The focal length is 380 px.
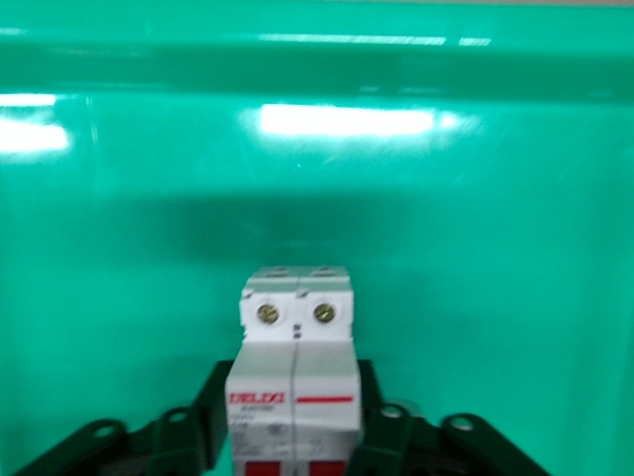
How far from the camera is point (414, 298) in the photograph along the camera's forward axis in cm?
16.2

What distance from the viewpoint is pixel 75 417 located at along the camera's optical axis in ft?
0.575

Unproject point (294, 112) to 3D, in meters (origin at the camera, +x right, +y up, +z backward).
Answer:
(-0.010, 0.049, -0.149)

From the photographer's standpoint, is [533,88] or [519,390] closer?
[533,88]

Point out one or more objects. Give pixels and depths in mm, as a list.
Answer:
- green tray [120,249]: 160 mm

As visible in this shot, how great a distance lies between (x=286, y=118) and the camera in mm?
149

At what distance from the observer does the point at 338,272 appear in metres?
0.145

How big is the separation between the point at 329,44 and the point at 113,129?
91 millimetres

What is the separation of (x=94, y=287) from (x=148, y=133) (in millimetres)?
70

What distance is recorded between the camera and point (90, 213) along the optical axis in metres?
0.157

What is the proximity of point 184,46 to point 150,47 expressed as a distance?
12 millimetres

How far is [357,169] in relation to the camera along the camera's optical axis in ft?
0.501

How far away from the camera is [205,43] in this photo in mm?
125

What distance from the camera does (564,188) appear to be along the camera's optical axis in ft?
0.501

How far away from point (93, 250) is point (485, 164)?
0.165 m

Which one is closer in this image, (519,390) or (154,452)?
(154,452)

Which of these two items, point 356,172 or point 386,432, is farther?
point 356,172

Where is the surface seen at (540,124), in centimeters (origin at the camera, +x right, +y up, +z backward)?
(8.6, 4.5, -14.8)
